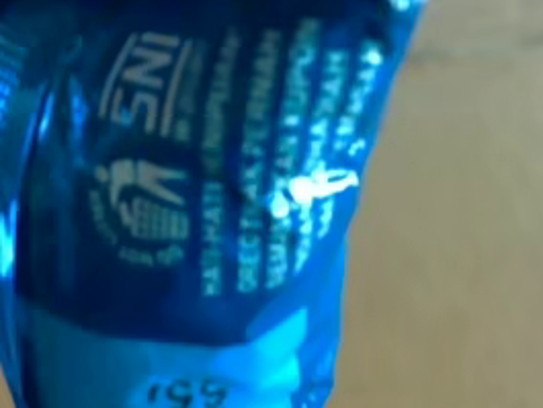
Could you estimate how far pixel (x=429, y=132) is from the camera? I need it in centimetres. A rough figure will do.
22cm.
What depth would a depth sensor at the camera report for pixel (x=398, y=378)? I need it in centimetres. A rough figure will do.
26cm.
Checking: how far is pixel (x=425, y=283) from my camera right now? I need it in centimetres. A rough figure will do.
24cm.
